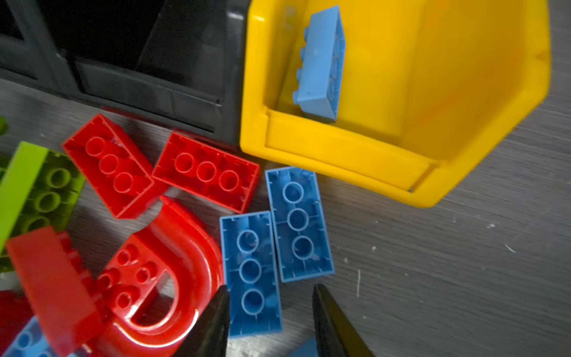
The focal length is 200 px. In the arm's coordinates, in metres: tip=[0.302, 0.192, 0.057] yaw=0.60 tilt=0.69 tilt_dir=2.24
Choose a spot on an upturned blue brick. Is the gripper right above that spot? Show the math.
Upturned blue brick: pixel (250, 262)
Spot straight below the gripper: (273, 280)
Error right in the picture ~ -0.014 m
Error up in the picture ~ 0.010 m
Picture right, in the arm's axes = (cos(yaw), sin(yaw)) = (cos(0.60), sin(0.60)) = (0.825, 0.565)
Picture up, in the arm's axes = (-sin(yaw), cos(yaw)) = (-0.565, 0.825)
Move = error right * picture right + error up * picture up = -0.014 * (0.825, 0.565) + 0.010 * (-0.565, 0.825) = (-0.017, 0.000) m
Target = tip + move = (0.302, 0.192) + (-0.017, 0.000) = (0.285, 0.192) m
Distance to move = sqrt((-0.017)**2 + 0.000**2) = 0.017 m
Lined up (within 0.02 m)? 0.017 < 0.02, so yes
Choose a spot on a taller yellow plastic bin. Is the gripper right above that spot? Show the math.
Taller yellow plastic bin: pixel (340, 148)
Spot straight below the gripper: (273, 280)
Error right in the picture ~ 0.038 m
Error up in the picture ~ 0.070 m
Picture right, in the arm's axes = (cos(yaw), sin(yaw)) = (cos(0.60), sin(0.60)) = (0.825, 0.565)
Picture up, in the arm's axes = (-sin(yaw), cos(yaw)) = (-0.565, 0.825)
Move = error right * picture right + error up * picture up = 0.038 * (0.825, 0.565) + 0.070 * (-0.565, 0.825) = (-0.008, 0.079) m
Target = tip + move = (0.302, 0.192) + (-0.008, 0.079) = (0.294, 0.271) m
Distance to move = sqrt((-0.008)**2 + 0.079**2) = 0.079 m
Lined up (within 0.02 m)? 0.079 >= 0.02, so no
